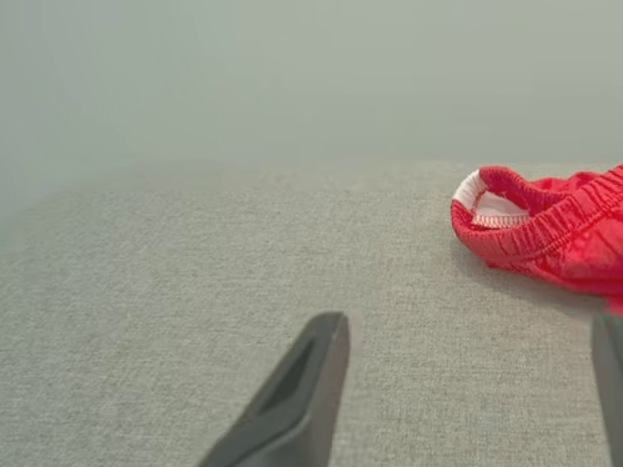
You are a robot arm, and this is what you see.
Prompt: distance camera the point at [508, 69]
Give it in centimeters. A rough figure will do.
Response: 62 cm

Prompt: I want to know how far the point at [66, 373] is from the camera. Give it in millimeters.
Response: 274 mm

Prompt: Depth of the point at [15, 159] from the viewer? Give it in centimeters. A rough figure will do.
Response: 81 cm

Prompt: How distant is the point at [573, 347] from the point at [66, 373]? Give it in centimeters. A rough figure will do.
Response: 21 cm

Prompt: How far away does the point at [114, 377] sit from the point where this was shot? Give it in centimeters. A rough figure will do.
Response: 27 cm

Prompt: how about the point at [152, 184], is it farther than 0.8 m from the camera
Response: no

